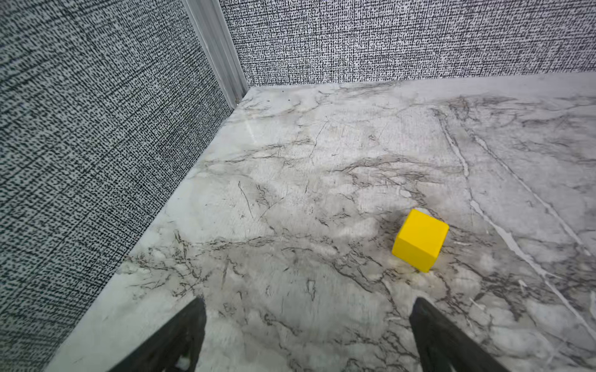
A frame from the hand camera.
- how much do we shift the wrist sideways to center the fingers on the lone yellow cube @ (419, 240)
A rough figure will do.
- For the lone yellow cube @ (419, 240): 8 centimetres to the right.
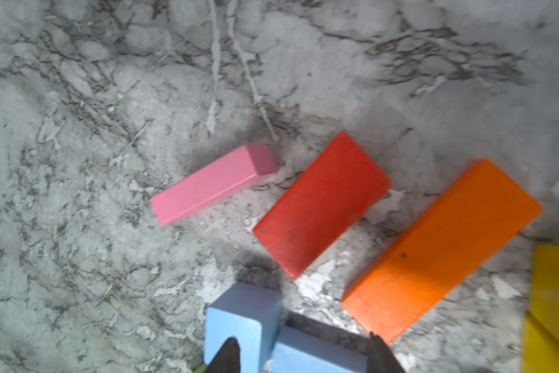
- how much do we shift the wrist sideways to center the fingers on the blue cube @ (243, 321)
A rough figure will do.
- For the blue cube @ (243, 321): 3 centimetres to the left.
